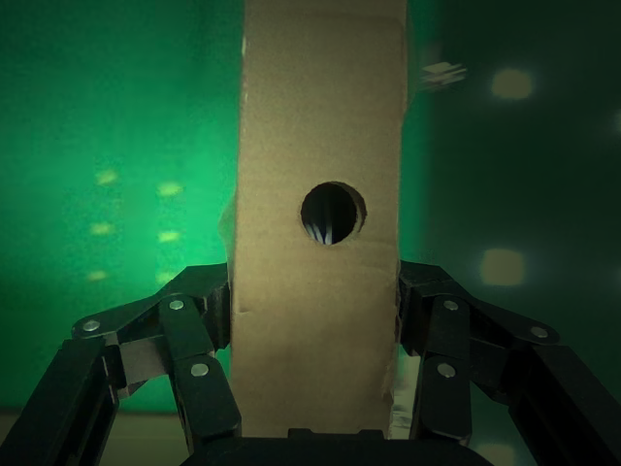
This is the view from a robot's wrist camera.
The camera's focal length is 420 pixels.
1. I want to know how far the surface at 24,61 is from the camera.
About 46.7 centimetres
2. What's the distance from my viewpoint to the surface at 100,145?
About 48.2 centimetres
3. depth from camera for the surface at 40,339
About 43.7 centimetres
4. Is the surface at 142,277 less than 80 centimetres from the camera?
Yes
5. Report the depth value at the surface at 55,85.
About 47.4 centimetres
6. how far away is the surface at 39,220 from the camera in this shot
About 45.1 centimetres
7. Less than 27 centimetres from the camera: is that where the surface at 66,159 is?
No
